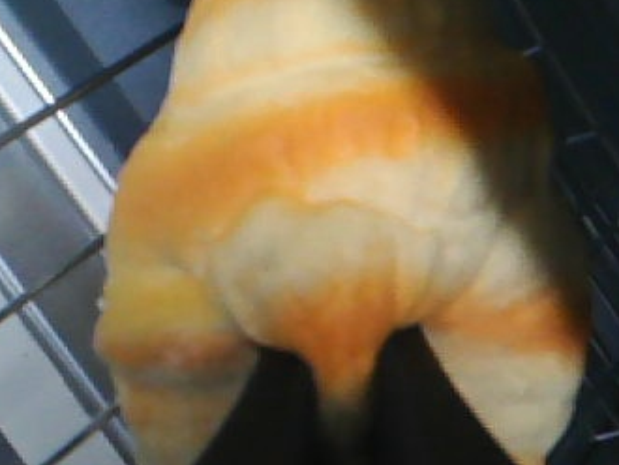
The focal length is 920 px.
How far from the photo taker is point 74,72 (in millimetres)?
200

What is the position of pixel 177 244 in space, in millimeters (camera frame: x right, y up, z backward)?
(-16, -1, -115)

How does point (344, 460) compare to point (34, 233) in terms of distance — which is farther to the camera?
point (34, 233)

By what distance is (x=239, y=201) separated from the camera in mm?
109

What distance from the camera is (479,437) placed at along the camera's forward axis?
0.088m

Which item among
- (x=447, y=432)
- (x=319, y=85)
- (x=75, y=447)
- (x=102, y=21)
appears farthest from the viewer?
(x=102, y=21)

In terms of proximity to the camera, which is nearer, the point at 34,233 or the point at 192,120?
the point at 192,120

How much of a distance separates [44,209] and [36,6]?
1.74 inches

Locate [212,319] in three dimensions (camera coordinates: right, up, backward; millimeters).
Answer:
(-12, -10, -112)

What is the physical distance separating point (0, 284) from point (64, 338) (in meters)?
0.017

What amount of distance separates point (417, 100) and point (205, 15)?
0.106 ft

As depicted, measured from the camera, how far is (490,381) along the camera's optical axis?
0.117 m

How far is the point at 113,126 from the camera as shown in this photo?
7.95 inches

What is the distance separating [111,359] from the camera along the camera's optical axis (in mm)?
124

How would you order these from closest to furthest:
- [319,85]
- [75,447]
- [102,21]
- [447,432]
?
1. [447,432]
2. [319,85]
3. [75,447]
4. [102,21]

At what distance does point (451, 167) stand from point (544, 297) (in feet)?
0.072

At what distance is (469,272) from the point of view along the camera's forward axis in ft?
0.369

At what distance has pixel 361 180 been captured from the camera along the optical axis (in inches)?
4.16

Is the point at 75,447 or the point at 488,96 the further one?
the point at 75,447

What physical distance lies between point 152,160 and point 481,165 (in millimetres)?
42

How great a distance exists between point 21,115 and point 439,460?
0.139 metres

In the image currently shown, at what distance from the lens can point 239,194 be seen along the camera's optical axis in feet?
0.359

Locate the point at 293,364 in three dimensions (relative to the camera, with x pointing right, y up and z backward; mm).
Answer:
(-2, -14, -103)
